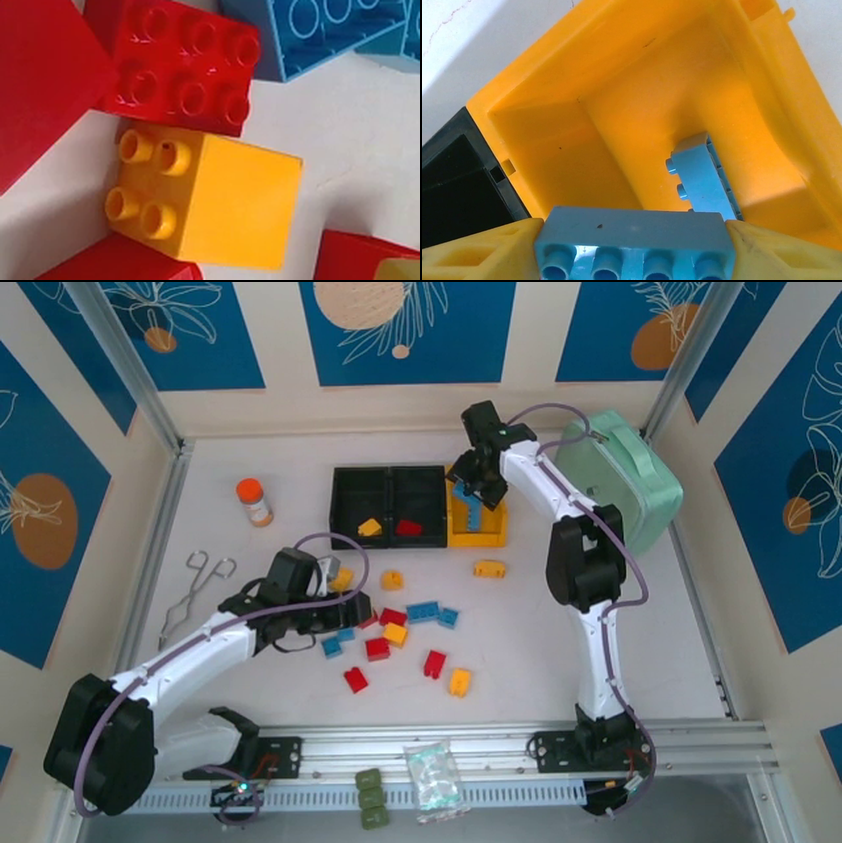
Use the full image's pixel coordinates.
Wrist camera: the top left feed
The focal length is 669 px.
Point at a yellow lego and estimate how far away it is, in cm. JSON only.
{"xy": [207, 194], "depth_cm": 16.5}
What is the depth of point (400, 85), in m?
0.263
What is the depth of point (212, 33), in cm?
17.8
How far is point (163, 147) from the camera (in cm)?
17.0
